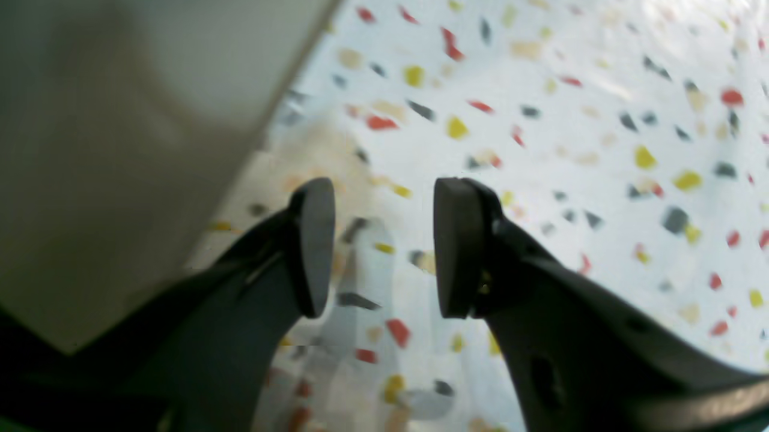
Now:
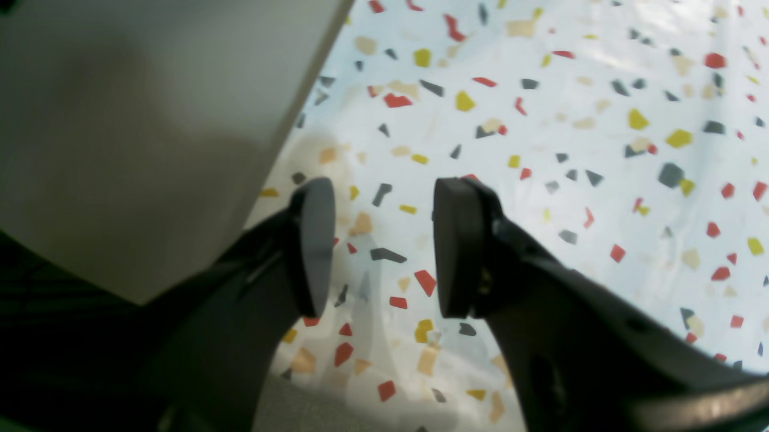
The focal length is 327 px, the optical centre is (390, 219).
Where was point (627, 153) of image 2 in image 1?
[631, 195]
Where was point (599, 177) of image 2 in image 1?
[599, 220]
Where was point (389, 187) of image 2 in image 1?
[364, 222]
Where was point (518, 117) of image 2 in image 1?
[515, 148]
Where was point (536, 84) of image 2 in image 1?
[537, 112]
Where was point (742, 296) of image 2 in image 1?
[739, 352]
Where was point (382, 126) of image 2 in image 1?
[361, 151]
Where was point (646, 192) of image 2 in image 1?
[648, 238]
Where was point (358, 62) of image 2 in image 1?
[339, 77]
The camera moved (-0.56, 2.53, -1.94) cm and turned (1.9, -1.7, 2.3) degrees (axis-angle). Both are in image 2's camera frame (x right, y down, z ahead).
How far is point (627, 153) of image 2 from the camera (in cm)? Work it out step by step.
In image 1: (631, 195)
Lens distortion: small
With the camera's turn undone = (631, 195) rotated by (-1.9, 1.7, -2.3) degrees = (645, 195)
Parallax in y = 195 − 153 = 42 px
Pixels from centre = 195 − 219 = -24 px
Depth = (focal length × move down − pixels from centre × move ahead) / parallax = (327 × 2.53 − (-24) × (-1.94)) / 42 = (827.31 − 46.56) / 42 = 780.75 / 42 = 18.6 cm
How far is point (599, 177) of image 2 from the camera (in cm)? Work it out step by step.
In image 1: (599, 220)
Lens distortion: small
With the camera's turn undone = (599, 220) rotated by (-1.9, 1.7, -2.3) degrees = (613, 222)
Parallax in y = 222 − 177 = 45 px
Pixels from centre = 222 − 219 = 3 px
Depth = (focal length × move down − pixels from centre × move ahead) / parallax = (327 × 2.53 − 3 × (-1.94)) / 45 = (827.31 − (-5.82)) / 45 = 833.13 / 45 = 18.5 cm
